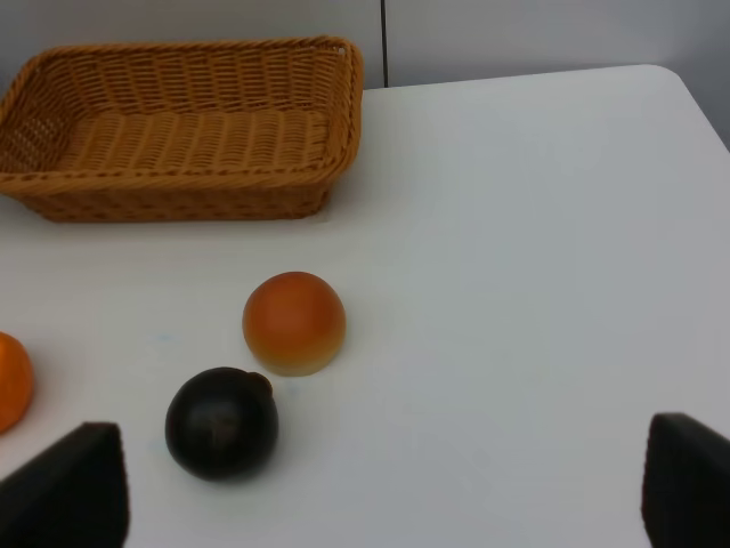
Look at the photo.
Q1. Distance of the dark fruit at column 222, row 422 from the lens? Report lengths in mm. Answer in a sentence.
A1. That's 370 millimeters.

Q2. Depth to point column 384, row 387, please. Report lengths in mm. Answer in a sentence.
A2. It's about 442 millimeters away.

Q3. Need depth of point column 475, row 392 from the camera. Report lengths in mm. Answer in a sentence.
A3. It's roughly 437 millimeters from the lens.

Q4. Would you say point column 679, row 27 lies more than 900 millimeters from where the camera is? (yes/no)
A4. no

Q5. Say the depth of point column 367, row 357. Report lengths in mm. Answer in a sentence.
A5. It's about 458 millimeters away.

